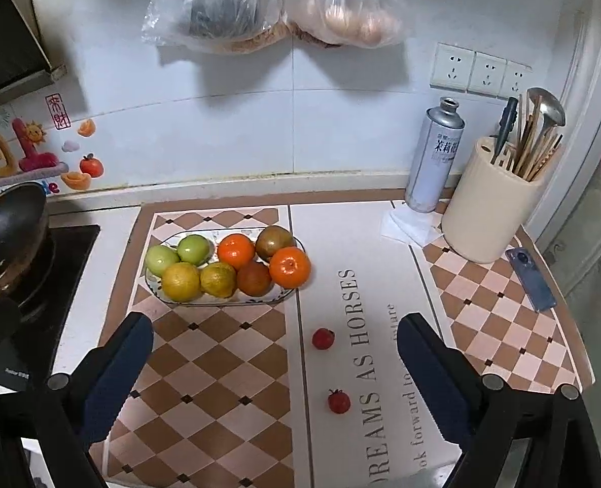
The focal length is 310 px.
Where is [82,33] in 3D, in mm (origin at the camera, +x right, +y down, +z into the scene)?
(-362, -355, 342)

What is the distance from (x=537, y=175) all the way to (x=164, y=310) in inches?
26.45

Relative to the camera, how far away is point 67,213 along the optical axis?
2.032 ft

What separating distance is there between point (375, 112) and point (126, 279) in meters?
0.566

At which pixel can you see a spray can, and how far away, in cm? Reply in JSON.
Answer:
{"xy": [433, 157], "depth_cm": 54.3}

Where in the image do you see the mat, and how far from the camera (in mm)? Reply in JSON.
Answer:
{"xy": [220, 390], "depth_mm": 396}

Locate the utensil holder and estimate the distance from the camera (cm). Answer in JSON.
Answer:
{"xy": [487, 213], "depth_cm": 47.7}

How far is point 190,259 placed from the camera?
1.624 feet

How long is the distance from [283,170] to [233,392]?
0.439 meters

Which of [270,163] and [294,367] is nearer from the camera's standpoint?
[294,367]

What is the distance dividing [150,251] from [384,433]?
45.5cm

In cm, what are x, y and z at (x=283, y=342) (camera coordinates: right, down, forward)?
(-2.3, 14.7, 45.1)

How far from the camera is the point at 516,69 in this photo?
1.526 ft

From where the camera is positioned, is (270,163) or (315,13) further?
(270,163)

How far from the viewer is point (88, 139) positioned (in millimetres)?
505

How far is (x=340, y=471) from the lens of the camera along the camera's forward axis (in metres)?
0.326

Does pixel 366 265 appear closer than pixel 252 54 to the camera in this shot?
No

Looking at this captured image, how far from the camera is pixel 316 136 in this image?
0.584 metres

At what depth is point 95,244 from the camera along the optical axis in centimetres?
56.1

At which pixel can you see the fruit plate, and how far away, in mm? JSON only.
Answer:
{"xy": [258, 298], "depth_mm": 481}

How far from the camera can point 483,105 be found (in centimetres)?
53.5
